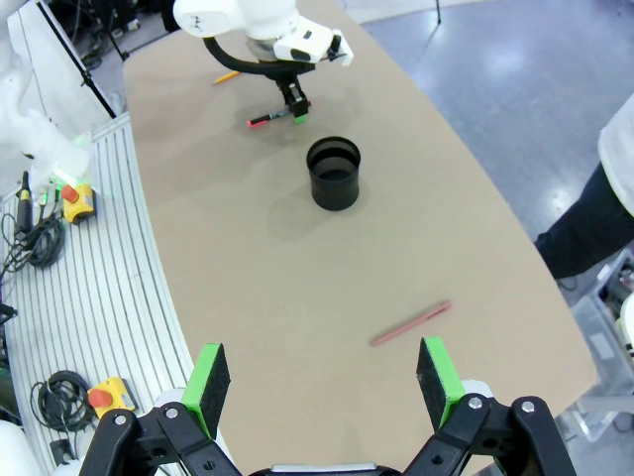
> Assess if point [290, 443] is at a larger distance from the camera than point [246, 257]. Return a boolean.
False
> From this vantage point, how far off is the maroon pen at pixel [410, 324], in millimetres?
About 523 mm
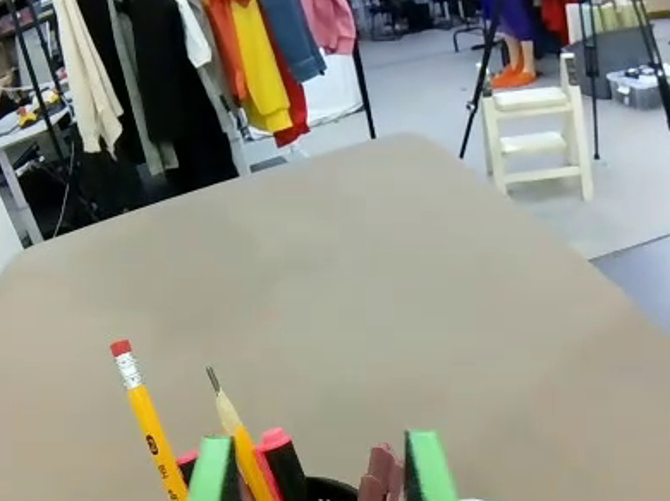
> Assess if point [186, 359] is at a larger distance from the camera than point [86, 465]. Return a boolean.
True
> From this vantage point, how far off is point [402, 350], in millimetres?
About 433 mm
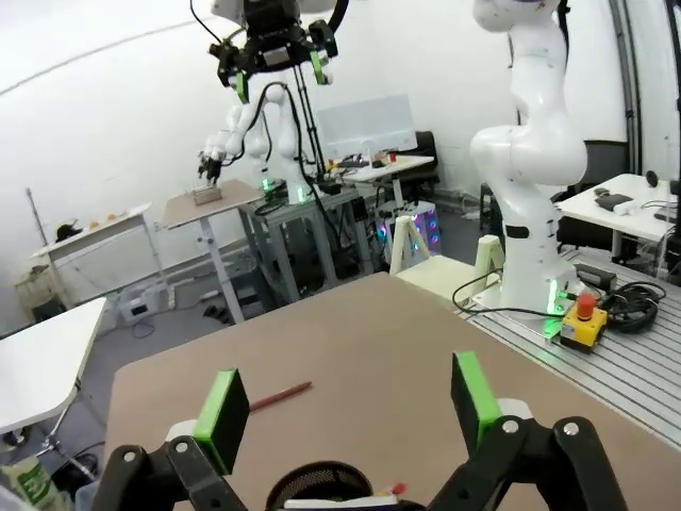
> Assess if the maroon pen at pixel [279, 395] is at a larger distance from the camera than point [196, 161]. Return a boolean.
False
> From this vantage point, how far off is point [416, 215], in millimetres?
About 2771 mm
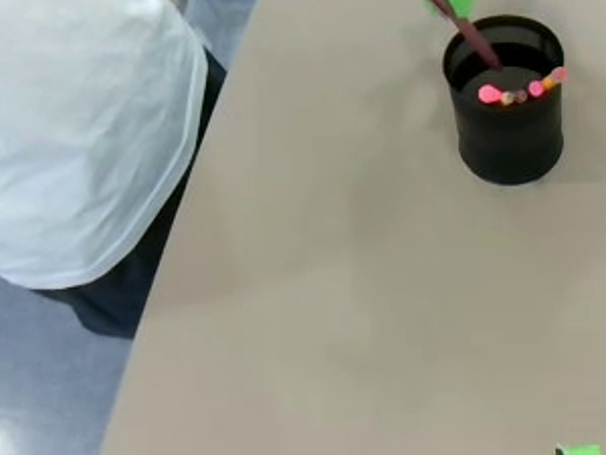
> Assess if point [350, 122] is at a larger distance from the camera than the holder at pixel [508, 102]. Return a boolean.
True
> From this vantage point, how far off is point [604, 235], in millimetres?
About 502 mm
